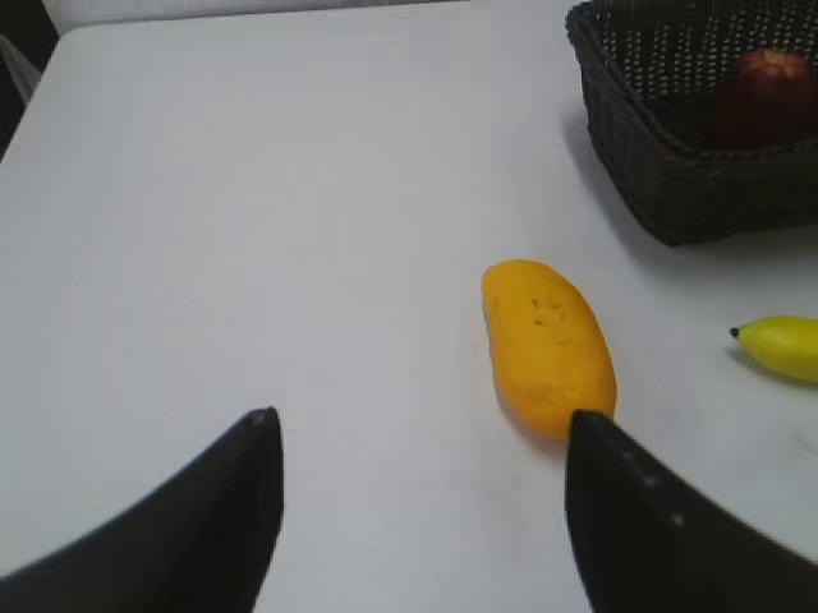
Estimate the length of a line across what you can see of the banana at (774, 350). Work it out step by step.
Real span ~ 3.6 cm
Edge pixels: (774, 316), (774, 373)
Span in the image = 373 - 316 = 57 px
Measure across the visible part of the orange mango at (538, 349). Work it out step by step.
Real span ~ 6.7 cm
Edge pixels: (492, 360), (603, 335)
Span in the image = sqrt((603 - 492)**2 + (360 - 335)**2) = 114 px
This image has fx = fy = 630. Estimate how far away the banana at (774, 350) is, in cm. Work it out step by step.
Depth = focal length * real span / span in the image = 630 * 3.6 / 57 = 39.8 cm
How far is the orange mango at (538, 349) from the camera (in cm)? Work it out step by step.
Depth = focal length * real span / span in the image = 630 * 6.7 / 114 = 37.0 cm
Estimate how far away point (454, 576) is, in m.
0.324
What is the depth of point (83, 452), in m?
0.360
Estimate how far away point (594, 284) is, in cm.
45.2
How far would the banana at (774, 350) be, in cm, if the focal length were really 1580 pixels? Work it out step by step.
Depth = focal length * real span / span in the image = 1580 * 3.6 / 57 = 99.8 cm
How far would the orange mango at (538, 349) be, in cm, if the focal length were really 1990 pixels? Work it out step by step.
Depth = focal length * real span / span in the image = 1990 * 6.7 / 114 = 117.0 cm
